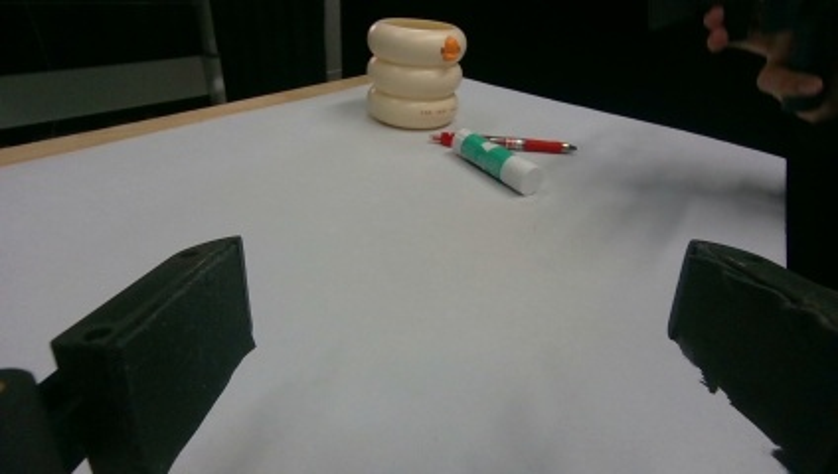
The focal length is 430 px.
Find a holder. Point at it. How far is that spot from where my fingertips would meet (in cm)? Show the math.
Where the fingertips would meet: at (455, 266), depth ≈ 11.4 cm
Holder: at (416, 76), depth ≈ 42.9 cm
Forward = object depth - fingertip depth = 42.9 - 11.4 = 31.5 cm
Right of the fingertips ≈ -1.2 cm
Down from the fingertips ≈ -17.0 cm
Distance = sqrt(forward^2 + right^2 + down^2) = sqrt(31.5^2 + (-1.2)^2 + (-17.0)^2) = 35.8 cm
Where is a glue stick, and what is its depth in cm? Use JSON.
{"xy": [499, 160], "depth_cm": 36.1}
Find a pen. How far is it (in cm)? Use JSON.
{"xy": [528, 145], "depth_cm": 43.8}
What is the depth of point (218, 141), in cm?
39.8
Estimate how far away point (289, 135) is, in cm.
42.5
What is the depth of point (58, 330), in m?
0.20
